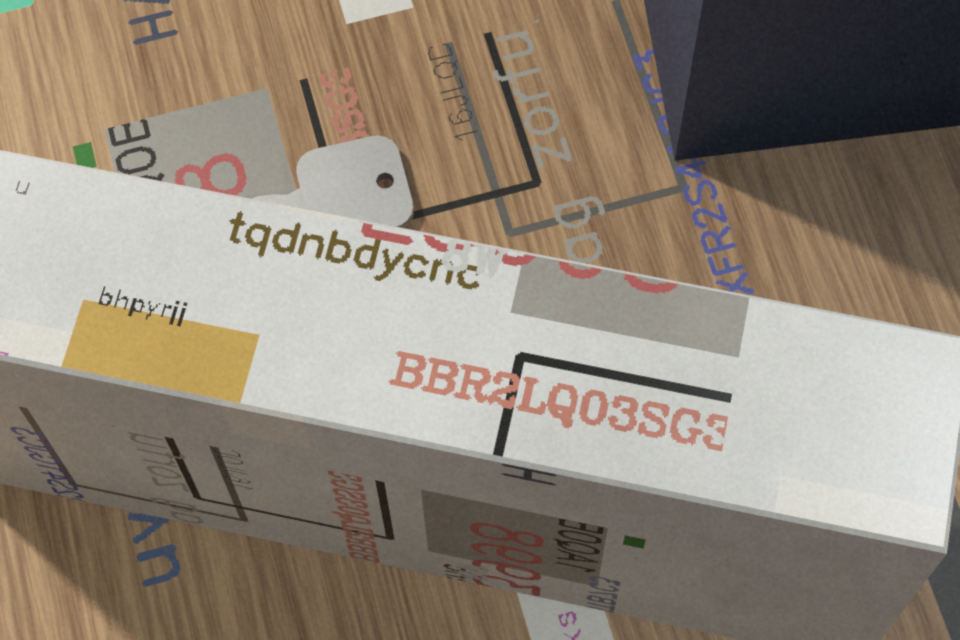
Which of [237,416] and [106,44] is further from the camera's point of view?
[106,44]

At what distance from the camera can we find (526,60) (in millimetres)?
445

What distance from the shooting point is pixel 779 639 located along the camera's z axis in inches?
15.13

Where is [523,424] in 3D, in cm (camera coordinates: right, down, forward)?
(0.7, 1.8, 32.3)

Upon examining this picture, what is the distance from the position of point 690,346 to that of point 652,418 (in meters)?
0.015

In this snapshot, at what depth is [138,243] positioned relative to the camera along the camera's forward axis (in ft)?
1.104

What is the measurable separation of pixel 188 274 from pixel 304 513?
64 millimetres

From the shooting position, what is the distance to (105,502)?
40.1 centimetres

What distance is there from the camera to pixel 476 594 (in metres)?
0.396

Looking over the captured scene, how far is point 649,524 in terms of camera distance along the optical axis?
33.4cm

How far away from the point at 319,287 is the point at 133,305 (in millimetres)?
32

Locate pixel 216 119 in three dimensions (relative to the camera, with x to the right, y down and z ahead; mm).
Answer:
(-60, -46, 440)

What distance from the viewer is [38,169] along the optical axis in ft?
1.124

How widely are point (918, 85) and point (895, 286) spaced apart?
0.144 feet

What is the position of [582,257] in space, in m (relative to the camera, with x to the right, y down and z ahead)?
(0.023, -0.014, 0.425)

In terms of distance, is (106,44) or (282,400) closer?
(282,400)

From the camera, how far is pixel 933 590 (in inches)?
15.56

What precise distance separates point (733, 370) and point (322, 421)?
7.0cm

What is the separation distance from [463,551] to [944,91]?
0.488 feet

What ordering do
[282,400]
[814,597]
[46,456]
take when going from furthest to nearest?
[46,456] → [814,597] → [282,400]

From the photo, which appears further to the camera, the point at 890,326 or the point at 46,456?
the point at 46,456

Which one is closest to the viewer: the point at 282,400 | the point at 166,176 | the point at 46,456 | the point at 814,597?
the point at 282,400

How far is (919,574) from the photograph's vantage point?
0.327 meters
